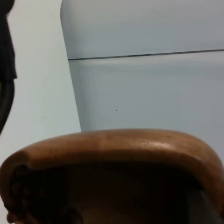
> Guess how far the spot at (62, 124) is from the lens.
0.557 m
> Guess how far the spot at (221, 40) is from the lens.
0.457 m
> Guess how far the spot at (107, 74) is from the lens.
0.571 m
